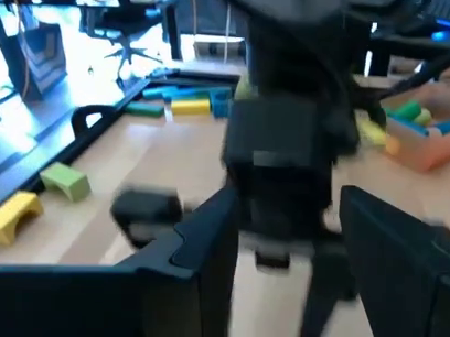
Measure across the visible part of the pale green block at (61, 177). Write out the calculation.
True size ≈ 6.8 cm
Edges: (46, 169), (88, 193)
Size in pixels = sqrt((88 - 46)^2 + (193 - 169)^2) = 48 px
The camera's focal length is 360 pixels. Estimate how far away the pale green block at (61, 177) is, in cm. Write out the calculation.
Depth = focal length * true size / size in pixels = 360 * 6.8 / 48 = 51.0 cm
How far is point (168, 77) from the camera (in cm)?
81.6
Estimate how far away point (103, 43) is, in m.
3.300
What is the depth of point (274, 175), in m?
0.163
